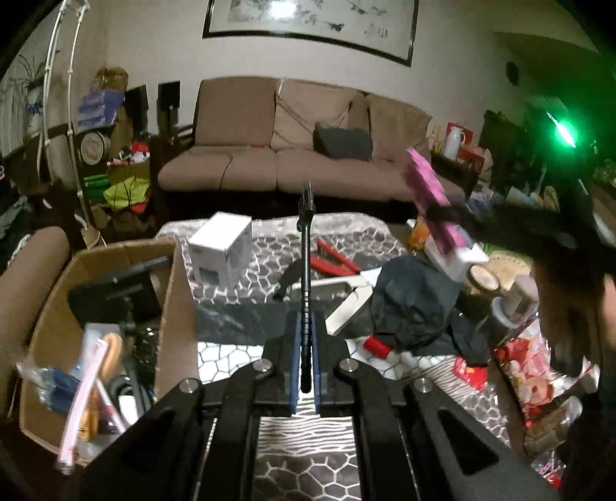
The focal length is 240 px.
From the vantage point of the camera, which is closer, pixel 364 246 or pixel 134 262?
pixel 134 262

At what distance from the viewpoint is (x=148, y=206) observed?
113.4cm

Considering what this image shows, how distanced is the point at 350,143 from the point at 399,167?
1.300 ft

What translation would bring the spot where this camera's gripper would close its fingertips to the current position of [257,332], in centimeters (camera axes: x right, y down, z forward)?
(-8.1, 8.6, 24.1)

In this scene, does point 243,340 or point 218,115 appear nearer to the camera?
point 243,340

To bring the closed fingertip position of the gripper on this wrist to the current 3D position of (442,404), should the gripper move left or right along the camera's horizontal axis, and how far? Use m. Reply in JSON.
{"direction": "right", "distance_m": 0.042}

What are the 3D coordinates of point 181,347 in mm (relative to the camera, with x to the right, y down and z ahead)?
(-146, 102, 235)

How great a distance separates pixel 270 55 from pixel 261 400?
1.952 metres

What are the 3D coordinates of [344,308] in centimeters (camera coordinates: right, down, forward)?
(6.4, 8.5, 40.0)

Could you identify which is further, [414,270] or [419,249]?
[419,249]

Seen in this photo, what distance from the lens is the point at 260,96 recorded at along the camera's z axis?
128.6 centimetres

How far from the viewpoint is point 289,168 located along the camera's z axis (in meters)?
1.134

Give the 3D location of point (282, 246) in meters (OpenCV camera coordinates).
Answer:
(-0.059, -0.028, 0.565)

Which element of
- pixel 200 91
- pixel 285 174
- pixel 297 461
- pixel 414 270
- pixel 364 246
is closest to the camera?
pixel 297 461

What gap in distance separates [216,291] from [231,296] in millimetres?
31

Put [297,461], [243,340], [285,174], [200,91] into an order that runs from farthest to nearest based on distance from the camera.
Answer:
[200,91], [285,174], [243,340], [297,461]

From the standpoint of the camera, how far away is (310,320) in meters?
0.113

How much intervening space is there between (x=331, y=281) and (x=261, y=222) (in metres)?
0.270

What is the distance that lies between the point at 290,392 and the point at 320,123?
5.130ft

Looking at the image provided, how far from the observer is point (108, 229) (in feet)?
3.790

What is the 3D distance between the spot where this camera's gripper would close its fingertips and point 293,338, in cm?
3.8

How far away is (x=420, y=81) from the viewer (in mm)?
1489

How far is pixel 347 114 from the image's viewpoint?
1.400 m

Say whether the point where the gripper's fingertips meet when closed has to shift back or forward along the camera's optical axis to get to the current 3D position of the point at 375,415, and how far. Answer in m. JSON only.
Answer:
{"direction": "back", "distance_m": 0.077}

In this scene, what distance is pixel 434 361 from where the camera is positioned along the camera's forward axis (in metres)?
0.354

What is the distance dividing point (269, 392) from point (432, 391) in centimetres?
5.3

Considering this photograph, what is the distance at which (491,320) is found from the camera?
0.371 meters
